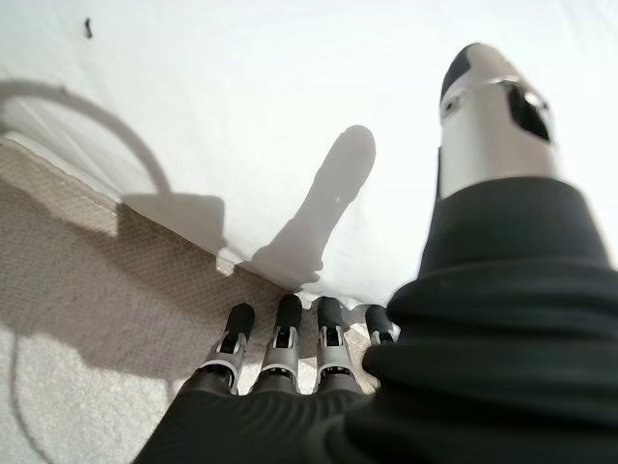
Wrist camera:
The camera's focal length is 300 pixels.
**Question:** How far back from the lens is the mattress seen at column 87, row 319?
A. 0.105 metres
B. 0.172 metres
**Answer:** B. 0.172 metres

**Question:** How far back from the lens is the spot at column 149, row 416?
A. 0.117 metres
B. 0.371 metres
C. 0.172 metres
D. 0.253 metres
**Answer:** C. 0.172 metres

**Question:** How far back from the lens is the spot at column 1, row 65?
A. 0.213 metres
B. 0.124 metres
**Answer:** B. 0.124 metres

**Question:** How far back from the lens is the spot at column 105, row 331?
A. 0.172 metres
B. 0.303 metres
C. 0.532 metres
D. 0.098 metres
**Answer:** A. 0.172 metres

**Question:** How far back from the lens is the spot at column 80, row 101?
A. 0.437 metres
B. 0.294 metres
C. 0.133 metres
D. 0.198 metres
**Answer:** C. 0.133 metres

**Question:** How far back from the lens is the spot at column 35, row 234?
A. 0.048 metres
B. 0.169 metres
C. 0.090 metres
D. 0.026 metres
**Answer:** B. 0.169 metres

